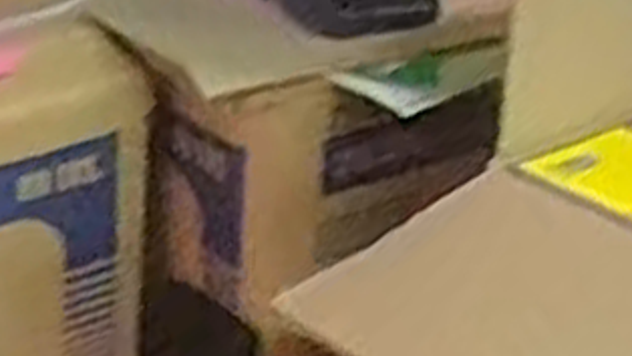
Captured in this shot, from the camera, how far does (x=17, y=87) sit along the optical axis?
79.7 cm

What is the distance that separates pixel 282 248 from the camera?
2.739ft

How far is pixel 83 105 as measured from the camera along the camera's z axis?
813mm

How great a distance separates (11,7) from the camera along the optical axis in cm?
79.2

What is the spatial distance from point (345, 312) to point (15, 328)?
241mm

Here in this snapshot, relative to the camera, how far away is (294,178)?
82.5cm

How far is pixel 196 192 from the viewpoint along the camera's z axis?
0.849 meters

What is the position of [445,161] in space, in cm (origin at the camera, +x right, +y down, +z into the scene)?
(6.4, -0.8, 78.4)

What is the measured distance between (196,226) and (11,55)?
141 millimetres

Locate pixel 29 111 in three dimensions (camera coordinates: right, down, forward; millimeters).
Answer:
(-147, -34, 799)

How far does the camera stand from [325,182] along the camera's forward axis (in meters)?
0.850

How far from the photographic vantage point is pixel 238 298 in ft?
2.809

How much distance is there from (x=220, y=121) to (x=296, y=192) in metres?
0.056

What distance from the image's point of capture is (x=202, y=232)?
2.809ft

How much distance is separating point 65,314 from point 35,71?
0.136m

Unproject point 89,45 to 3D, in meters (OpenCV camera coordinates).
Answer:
(-0.119, -0.070, 0.818)
